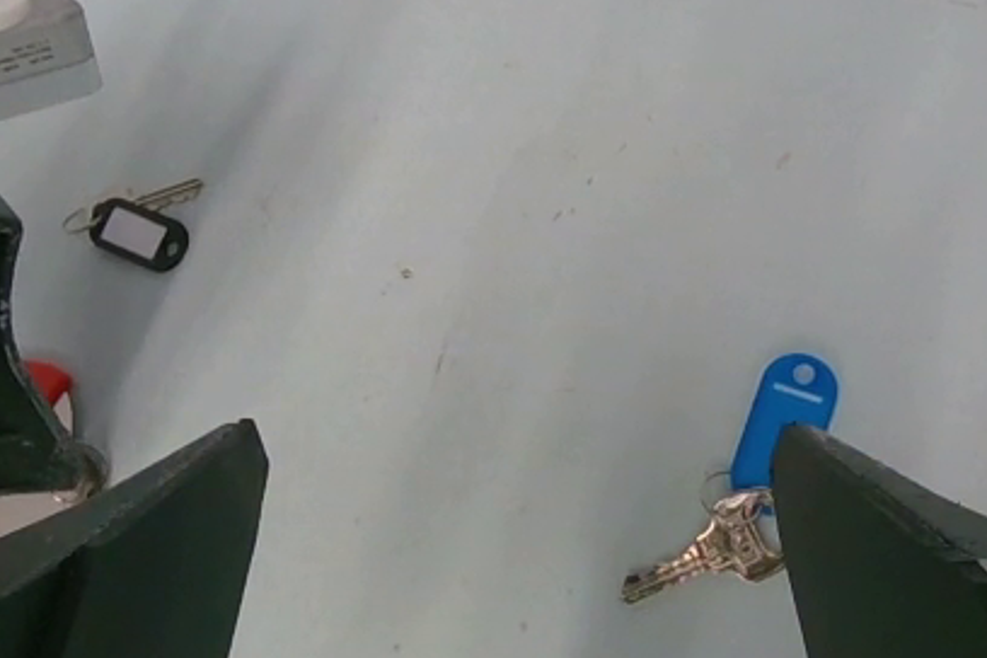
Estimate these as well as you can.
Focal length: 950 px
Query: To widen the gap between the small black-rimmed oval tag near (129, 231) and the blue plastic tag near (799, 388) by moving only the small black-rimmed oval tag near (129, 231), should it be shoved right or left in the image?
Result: left
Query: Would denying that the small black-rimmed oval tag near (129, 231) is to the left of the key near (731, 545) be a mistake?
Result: yes
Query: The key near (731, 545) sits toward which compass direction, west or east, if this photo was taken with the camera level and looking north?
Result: east
